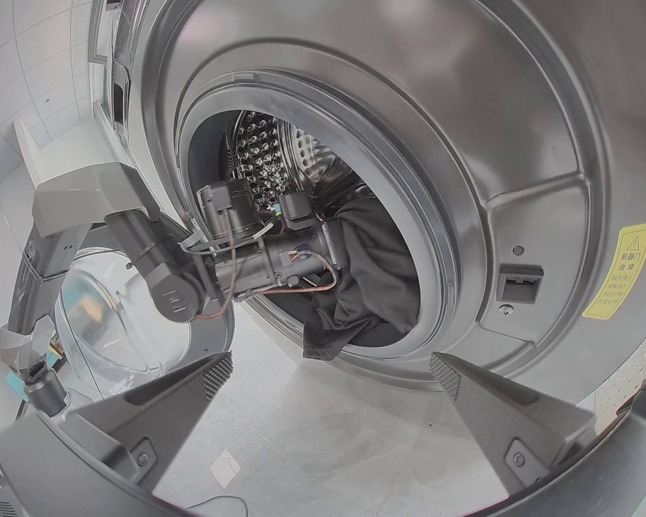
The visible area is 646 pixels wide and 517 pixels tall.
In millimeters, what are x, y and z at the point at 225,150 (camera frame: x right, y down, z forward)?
(-117, -127, 224)

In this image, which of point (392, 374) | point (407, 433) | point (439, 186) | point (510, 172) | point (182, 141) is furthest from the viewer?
point (407, 433)

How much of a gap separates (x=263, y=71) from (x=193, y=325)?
39.7cm

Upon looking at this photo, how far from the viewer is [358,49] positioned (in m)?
0.059

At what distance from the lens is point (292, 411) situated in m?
0.481

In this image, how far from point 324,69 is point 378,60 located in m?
0.025

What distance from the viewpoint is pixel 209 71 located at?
0.102m

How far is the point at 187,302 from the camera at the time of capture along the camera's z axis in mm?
197

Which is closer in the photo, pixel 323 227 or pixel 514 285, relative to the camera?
pixel 514 285

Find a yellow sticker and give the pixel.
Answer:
(619,272)

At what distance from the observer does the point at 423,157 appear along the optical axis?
0.078 metres

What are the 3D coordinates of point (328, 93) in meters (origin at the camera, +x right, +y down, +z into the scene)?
(0.002, -0.069, 0.075)

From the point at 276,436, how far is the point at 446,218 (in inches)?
23.71

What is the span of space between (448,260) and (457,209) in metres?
0.029

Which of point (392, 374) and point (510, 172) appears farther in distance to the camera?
point (392, 374)

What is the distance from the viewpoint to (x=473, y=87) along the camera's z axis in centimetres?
4.9

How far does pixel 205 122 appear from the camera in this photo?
0.447ft

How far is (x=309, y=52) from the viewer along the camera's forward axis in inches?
2.70
